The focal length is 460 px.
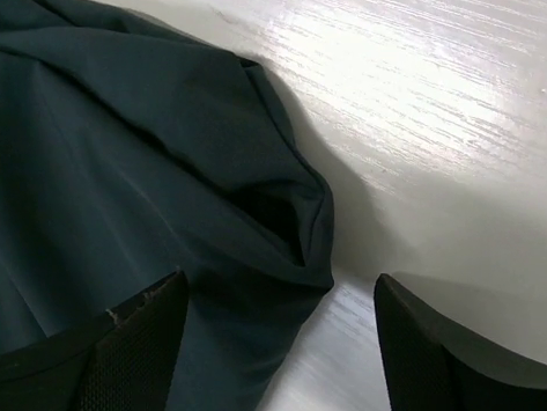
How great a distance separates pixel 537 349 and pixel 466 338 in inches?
2.13

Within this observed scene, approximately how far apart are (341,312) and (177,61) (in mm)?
100

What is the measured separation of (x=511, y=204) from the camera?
0.122 m

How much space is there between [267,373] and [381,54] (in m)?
0.114

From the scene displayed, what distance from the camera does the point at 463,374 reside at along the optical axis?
0.224 feet

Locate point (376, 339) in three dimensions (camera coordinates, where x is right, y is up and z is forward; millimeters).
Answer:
(35, -46, 152)

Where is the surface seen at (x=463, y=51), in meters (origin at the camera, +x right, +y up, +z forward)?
(0.052, 0.042, 0.122)

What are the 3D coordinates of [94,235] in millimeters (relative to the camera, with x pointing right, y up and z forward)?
(-71, -12, 183)

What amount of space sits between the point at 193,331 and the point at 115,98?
8.5cm

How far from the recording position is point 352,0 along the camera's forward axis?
136mm

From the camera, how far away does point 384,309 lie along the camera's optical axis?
12.8cm

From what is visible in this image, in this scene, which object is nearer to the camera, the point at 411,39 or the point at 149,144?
the point at 411,39

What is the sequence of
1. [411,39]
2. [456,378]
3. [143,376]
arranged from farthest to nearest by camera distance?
[411,39] → [143,376] → [456,378]

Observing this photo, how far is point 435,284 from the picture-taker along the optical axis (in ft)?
0.451

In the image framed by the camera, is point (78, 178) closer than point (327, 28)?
No

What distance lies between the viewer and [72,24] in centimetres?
18.1

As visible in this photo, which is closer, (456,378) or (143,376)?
(456,378)

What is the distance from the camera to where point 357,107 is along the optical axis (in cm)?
14.1

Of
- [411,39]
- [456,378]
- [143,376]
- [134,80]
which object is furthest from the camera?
[134,80]

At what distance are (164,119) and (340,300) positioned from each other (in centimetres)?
8.5

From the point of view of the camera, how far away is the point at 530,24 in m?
0.112

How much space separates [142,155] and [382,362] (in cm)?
10.3

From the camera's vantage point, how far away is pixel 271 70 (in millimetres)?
156
